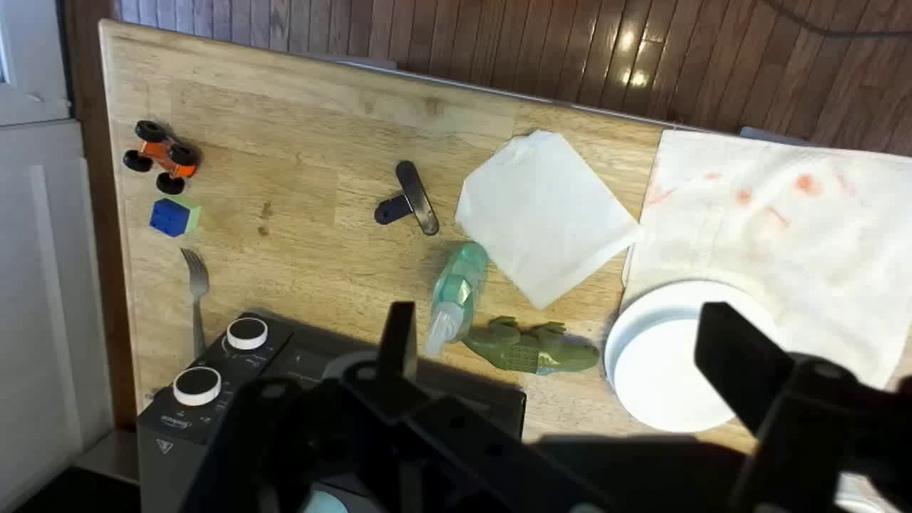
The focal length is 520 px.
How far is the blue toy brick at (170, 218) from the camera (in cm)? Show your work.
Actual size ≈ 4.3 cm
Endpoints: (152, 209), (186, 226)
Size in pixels = √((186 − 152)² + (226 − 209)²) = 38 px
Distance from the camera = focal length × actual size / size in pixels = 520 × 4.3 / 38 = 58.8 cm
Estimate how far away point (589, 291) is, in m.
0.57
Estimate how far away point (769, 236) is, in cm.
50.9
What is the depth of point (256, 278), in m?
0.66
